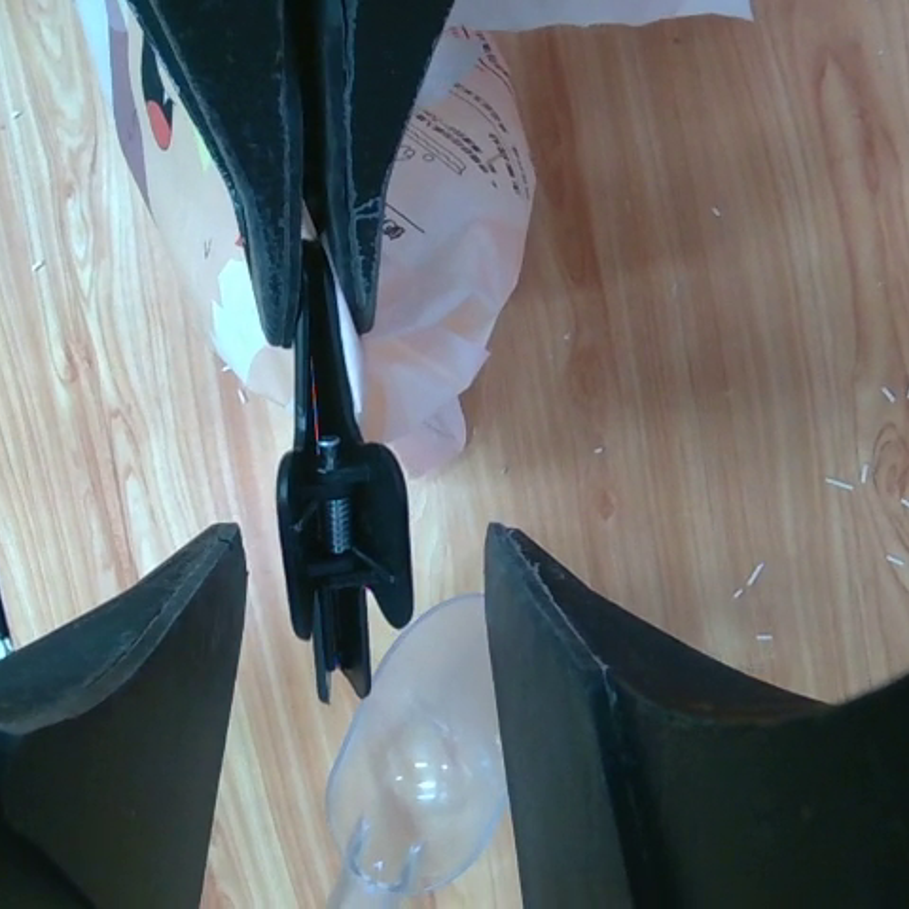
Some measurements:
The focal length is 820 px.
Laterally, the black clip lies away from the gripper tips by 2 mm right.
